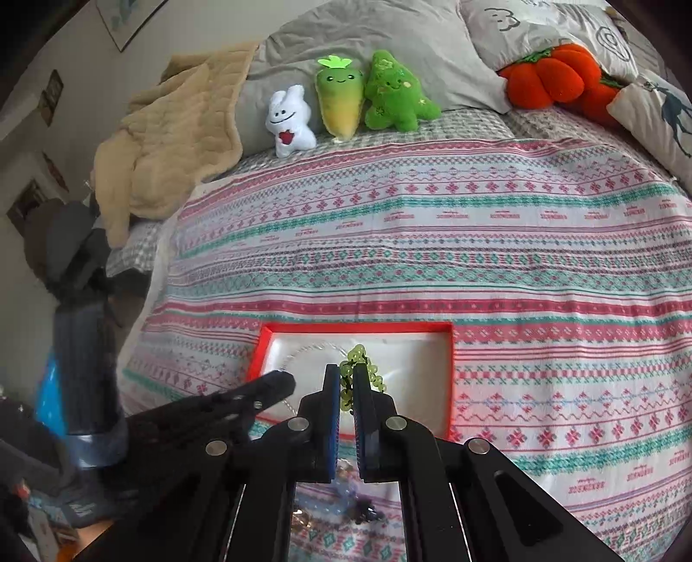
Operator: What distance is there between the white liner @ column 310, row 367 and pixel column 486, row 397? In inches, please. Answer in a sentence.
Robot: The segment joining the white liner @ column 310, row 367 and pixel column 486, row 397 has a length of 6.4 inches.
Operator: What distance is there between pixel column 563, row 321 and pixel column 302, row 441? In inches, please. Answer in a sentence.
Robot: The segment joining pixel column 563, row 321 and pixel column 302, row 441 has a length of 10.1 inches.
Operator: What distance is there between pixel column 261, row 179 and pixel column 490, row 334? In inches, please. Answer in a sentence.
Robot: The segment joining pixel column 261, row 179 and pixel column 490, row 334 has a length of 19.1 inches.
Operator: What distance is there between pixel column 222, row 277 and pixel column 258, row 240? In inches, please. Answer in a sentence.
Robot: The segment joining pixel column 222, row 277 and pixel column 258, row 240 has a length of 3.6 inches.
Operator: Compute the depth of the white liner @ column 310, row 367 in camera coordinates. In inches, please. Answer in a sentence.
Robot: Along the camera's viewing axis, the white liner @ column 310, row 367 is 9.5 inches out.
Operator: How far is pixel column 302, row 441 from me, looking through this camera? In inches, please. Answer in a sentence.
Robot: Looking through the camera, pixel column 302, row 441 is about 2.9 inches away.
Operator: Work out which of pixel column 261, row 179 and pixel column 563, row 321 is closer to the camera. Answer in a sentence.
Robot: Between pixel column 261, row 179 and pixel column 563, row 321, the one that comes first in depth is pixel column 563, row 321.
